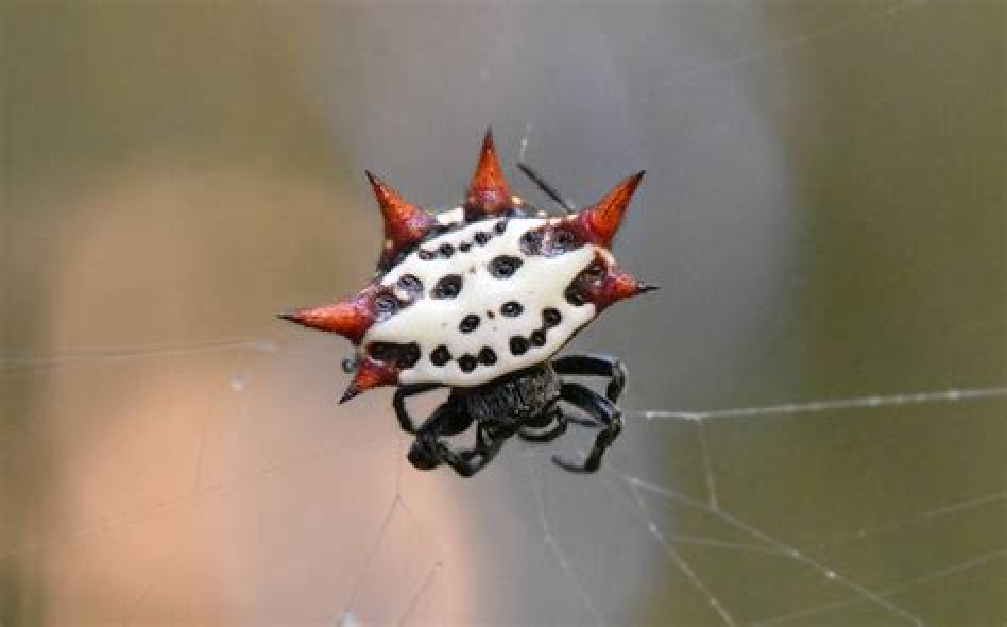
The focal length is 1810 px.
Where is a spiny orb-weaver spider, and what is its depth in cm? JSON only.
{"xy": [489, 317], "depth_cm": 5.8}
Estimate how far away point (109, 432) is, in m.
0.079
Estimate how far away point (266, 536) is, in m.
0.085
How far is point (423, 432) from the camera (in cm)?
6.5
